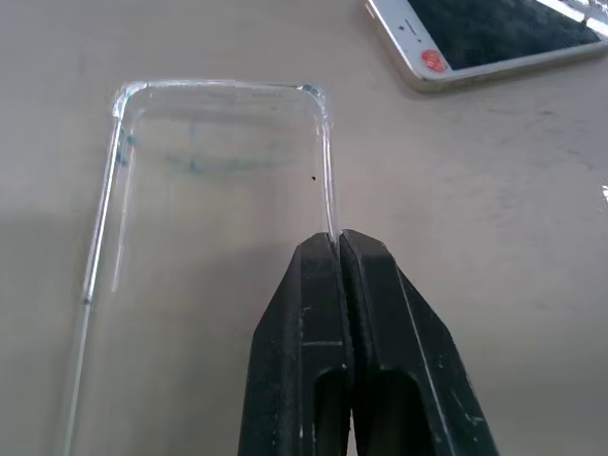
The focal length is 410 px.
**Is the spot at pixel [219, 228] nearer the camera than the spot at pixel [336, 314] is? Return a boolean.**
false

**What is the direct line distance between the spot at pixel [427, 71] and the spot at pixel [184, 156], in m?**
0.097 m

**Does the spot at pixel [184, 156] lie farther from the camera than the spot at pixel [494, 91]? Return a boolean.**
false

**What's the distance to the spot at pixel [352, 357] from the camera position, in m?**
0.060 m

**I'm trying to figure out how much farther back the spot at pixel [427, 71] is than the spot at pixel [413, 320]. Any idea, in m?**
0.091 m

